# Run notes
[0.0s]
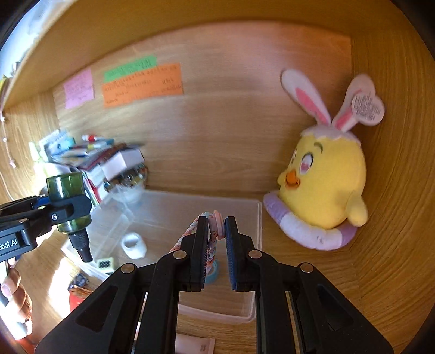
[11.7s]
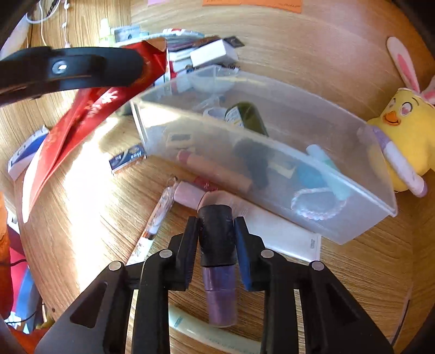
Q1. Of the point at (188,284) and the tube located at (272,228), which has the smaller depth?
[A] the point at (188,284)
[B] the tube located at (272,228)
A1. [A] the point at (188,284)

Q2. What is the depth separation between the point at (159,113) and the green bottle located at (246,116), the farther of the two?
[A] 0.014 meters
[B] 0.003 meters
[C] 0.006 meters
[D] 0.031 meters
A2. [D] 0.031 meters

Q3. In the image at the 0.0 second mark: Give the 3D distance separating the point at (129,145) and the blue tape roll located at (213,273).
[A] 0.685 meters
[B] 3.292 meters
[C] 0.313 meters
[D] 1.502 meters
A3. [C] 0.313 meters

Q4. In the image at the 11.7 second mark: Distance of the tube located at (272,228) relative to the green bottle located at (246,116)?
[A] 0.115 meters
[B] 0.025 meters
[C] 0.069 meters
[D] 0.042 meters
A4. [A] 0.115 meters

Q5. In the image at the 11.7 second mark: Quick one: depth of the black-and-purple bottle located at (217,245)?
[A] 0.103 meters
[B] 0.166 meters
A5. [A] 0.103 meters

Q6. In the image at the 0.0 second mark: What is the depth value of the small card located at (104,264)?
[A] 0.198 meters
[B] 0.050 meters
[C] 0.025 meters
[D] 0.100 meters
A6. [A] 0.198 meters

